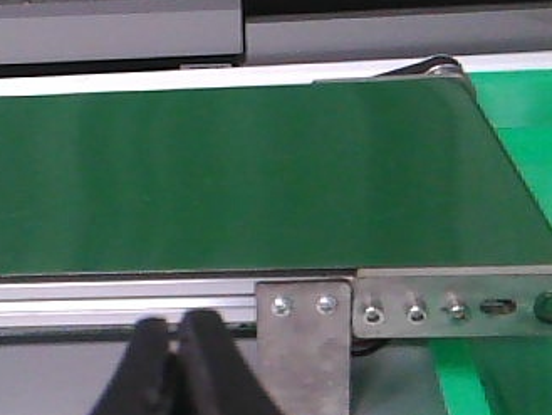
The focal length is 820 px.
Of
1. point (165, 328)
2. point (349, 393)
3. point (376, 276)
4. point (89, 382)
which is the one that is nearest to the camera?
point (165, 328)

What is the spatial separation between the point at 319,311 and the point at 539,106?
27.1 centimetres

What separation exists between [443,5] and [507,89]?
0.12 metres

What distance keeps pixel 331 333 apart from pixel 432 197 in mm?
71

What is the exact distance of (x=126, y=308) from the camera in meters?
0.30

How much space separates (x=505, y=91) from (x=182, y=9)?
226 mm

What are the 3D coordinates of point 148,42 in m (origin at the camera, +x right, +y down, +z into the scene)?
(-0.093, -0.121, 0.597)

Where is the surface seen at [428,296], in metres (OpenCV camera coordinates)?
(0.051, 0.030, 0.295)

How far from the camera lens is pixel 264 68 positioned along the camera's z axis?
60.7 cm

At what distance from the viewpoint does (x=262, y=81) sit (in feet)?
1.92

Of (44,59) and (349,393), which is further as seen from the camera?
(44,59)

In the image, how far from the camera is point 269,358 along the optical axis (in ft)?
1.02

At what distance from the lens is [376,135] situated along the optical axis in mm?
376

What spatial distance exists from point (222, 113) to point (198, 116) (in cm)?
1.2

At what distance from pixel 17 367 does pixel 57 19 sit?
30.7 centimetres

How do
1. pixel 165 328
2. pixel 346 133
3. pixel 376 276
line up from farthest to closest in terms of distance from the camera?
pixel 346 133 → pixel 376 276 → pixel 165 328

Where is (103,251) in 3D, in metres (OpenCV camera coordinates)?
(-0.064, 0.016, 0.304)

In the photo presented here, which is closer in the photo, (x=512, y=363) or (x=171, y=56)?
(x=512, y=363)

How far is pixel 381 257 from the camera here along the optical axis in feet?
0.99

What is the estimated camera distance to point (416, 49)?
0.62 meters

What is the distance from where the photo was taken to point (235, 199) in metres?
0.33

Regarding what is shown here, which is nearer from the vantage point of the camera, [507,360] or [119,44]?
[507,360]

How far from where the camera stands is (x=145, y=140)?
0.38 metres
